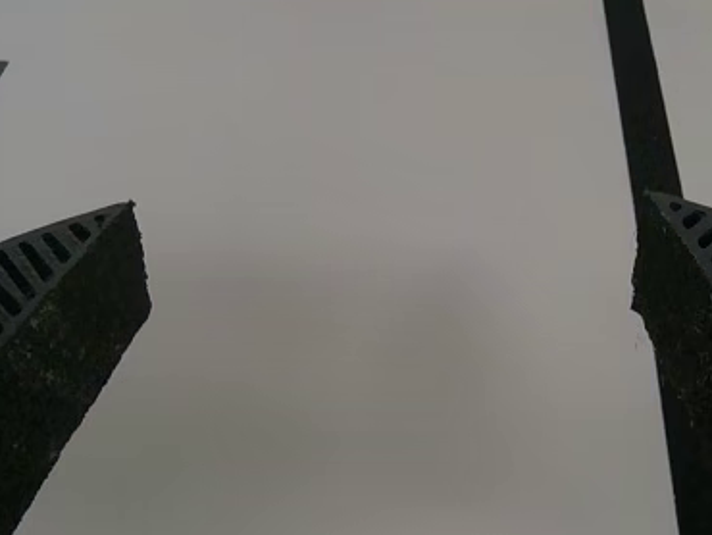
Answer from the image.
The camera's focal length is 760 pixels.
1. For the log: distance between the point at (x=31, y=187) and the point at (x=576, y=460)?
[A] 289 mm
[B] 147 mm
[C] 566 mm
A
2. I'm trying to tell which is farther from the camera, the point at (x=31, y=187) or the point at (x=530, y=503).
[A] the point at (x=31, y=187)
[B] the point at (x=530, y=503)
A
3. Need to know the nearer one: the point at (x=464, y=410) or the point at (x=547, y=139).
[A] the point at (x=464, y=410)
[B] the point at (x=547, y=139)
A
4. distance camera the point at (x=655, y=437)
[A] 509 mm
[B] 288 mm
B
